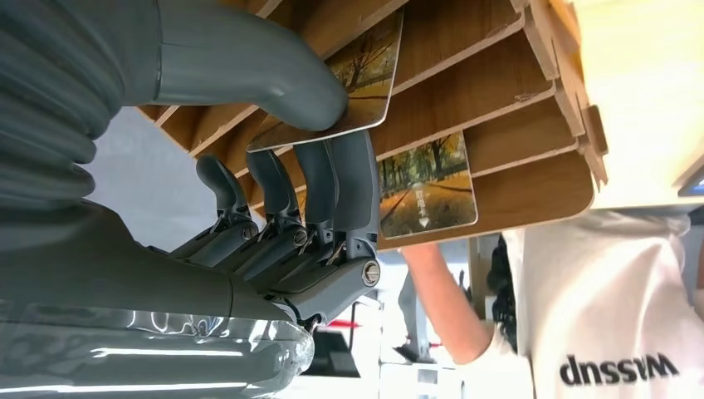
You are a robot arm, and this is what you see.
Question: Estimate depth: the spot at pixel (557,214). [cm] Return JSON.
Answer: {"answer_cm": 13.8}

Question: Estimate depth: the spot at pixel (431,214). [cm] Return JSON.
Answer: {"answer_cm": 15.4}

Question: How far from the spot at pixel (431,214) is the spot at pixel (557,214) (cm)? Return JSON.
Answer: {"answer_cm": 4.8}

